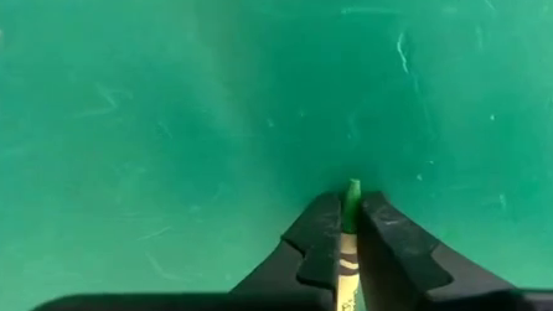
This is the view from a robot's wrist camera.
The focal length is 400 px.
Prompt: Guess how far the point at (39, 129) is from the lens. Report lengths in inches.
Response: roughly 4.5 inches

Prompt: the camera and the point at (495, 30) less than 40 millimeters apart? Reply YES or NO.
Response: NO

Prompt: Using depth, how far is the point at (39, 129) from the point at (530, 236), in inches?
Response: roughly 5.3 inches

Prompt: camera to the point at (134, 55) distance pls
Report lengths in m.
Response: roughly 0.105 meters

